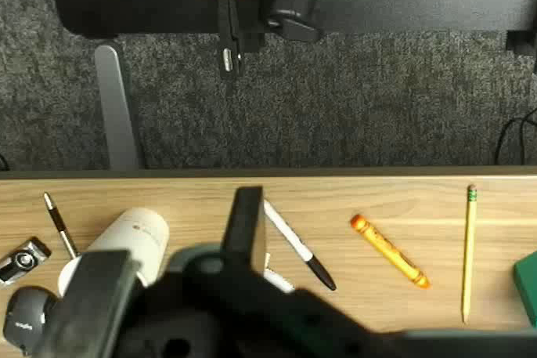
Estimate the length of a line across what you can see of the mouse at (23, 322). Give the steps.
Physical size ≈ 7.3 cm
Endpoints: (14, 346), (38, 287)
Apparent size = √((38 − 14)² + (346 − 287)²) = 64 px
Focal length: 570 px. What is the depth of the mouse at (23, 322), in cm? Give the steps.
Depth = focal length × physical size / apparent size = 570 × 7.3 / 64 = 65.0 cm
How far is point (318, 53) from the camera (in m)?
1.290
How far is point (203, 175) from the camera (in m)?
0.609
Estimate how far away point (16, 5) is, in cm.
130.3
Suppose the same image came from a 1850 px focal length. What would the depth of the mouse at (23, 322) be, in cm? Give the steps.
Depth = focal length × physical size / apparent size = 1850 × 7.3 / 64 = 211.0 cm
